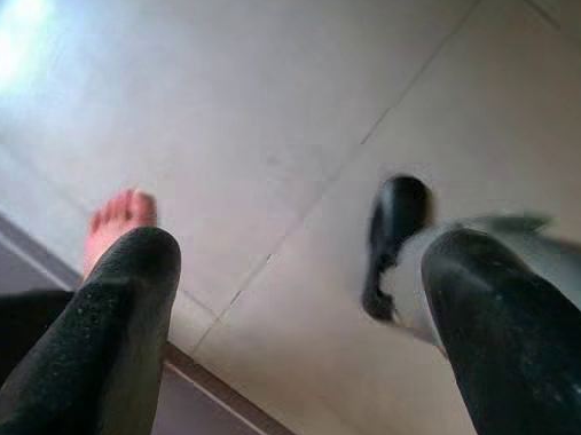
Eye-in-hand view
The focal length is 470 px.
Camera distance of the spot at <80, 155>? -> It's about 0.676 m away.
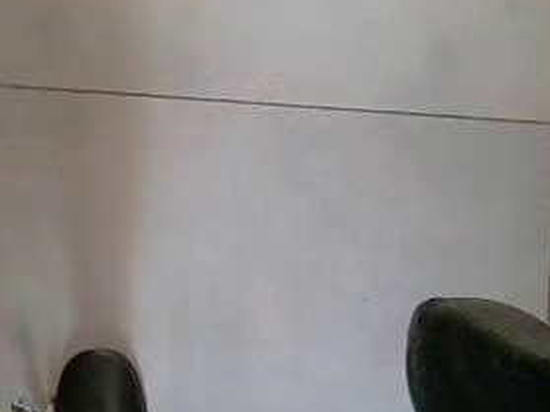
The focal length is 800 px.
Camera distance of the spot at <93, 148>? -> It's about 0.642 m away.
